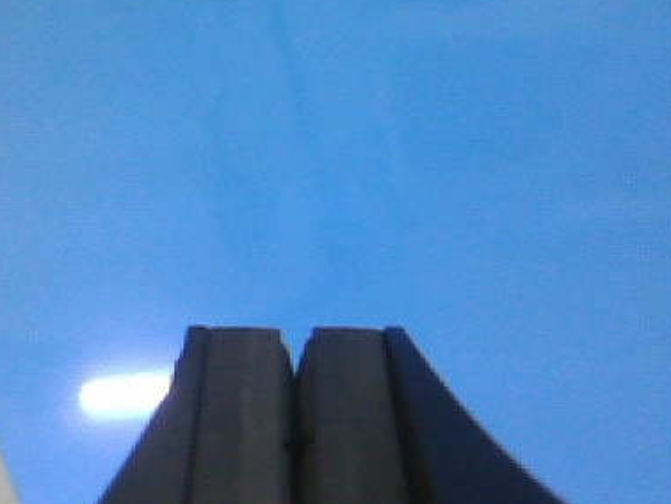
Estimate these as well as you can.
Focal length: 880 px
> How far is the door panel at (403, 47) from me, looking through this camera? Use a full sentence.
Along the camera's viewing axis, the door panel at (403, 47) is 47.6 cm out.
> Find the distance between the spot at pixel (577, 494) and the camera. Use a full sentence.
The camera's distance to the spot at pixel (577, 494) comes out to 65.8 cm.
> Is the spot at pixel (447, 152) at less than 100 cm from the camera?
Yep
> So how far is the spot at pixel (45, 29) from the door panel at (403, 47)? Use a full sentence.
In the real scene, the spot at pixel (45, 29) and the door panel at (403, 47) are separated by 19.4 cm, point to point.
> Measure the spot at pixel (54, 243) to the spot at pixel (260, 116), straight line. Use a full sentence.
A straight line from the spot at pixel (54, 243) to the spot at pixel (260, 116) would be 15.5 cm long.
